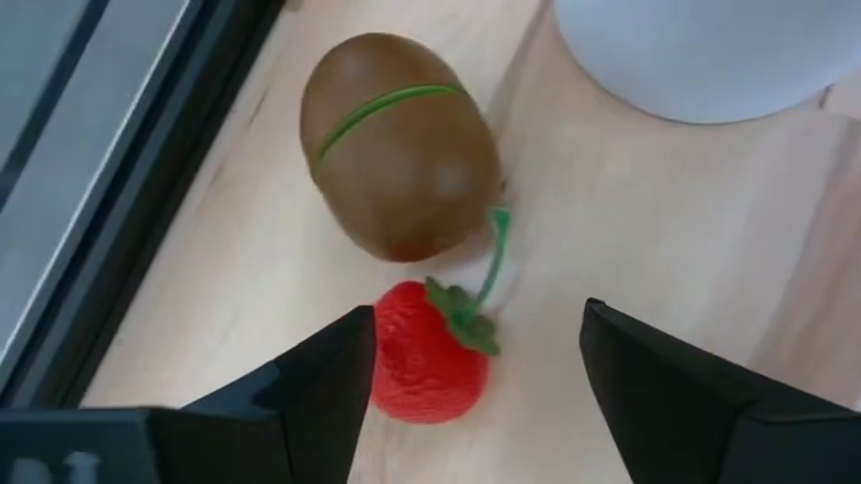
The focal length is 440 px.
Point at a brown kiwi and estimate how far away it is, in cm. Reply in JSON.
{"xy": [398, 147], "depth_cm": 10.7}
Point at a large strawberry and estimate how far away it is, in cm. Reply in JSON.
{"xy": [437, 344], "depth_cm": 11.3}
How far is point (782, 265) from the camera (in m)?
0.125
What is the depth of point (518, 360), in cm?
13.5
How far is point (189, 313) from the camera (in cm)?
16.0
